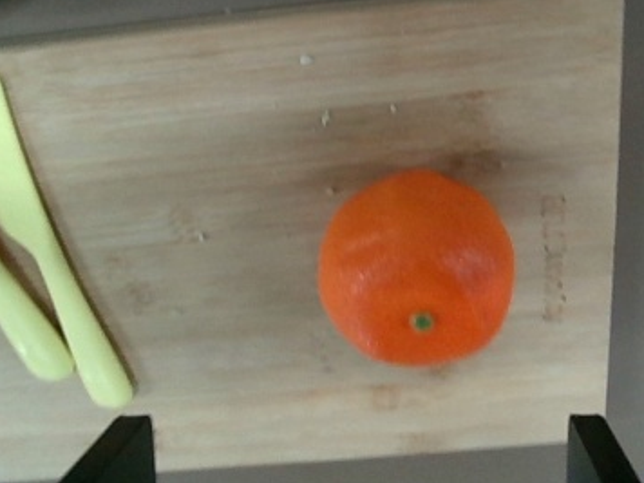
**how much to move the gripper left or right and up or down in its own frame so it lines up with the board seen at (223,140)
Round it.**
left 0.06m, up 0.06m

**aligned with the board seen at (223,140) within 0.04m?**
no

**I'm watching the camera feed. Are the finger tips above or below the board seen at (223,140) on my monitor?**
below

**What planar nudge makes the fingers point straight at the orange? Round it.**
right 0.01m, up 0.02m

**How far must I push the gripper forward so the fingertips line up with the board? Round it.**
0.11m

